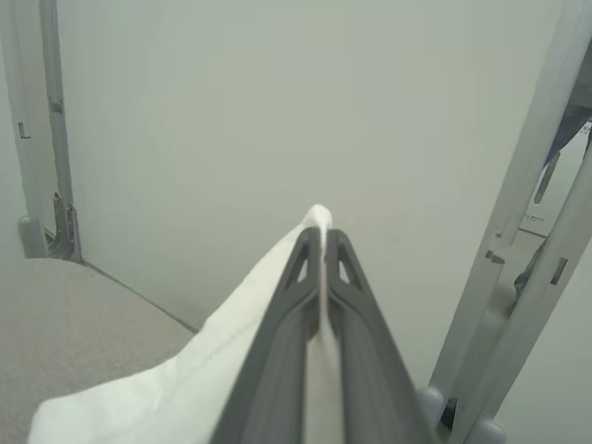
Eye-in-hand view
viewer distance to the surface at (77, 237): 924 millimeters
more distant of the surface at (504, 299) / the surface at (176, 95): the surface at (176, 95)
depth reading for the surface at (24, 412): 294 millimeters
